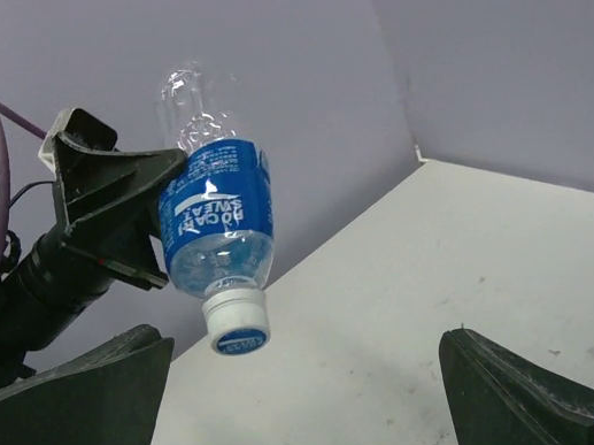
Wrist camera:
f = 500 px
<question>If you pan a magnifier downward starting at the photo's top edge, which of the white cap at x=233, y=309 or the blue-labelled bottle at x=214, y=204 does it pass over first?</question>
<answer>the blue-labelled bottle</answer>
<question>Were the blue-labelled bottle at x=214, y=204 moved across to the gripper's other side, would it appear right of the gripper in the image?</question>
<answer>yes</answer>
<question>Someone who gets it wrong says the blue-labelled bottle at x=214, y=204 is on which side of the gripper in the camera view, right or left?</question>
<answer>right</answer>
